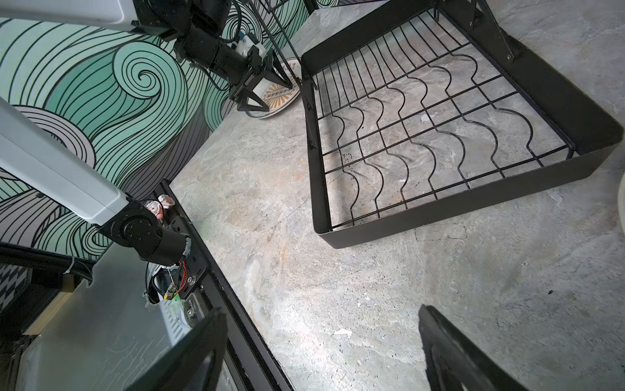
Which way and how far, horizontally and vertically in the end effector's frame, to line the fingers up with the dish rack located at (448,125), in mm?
Move 188 millimetres to the right and 25 millimetres up.

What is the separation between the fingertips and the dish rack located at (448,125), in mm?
324 millimetres away.

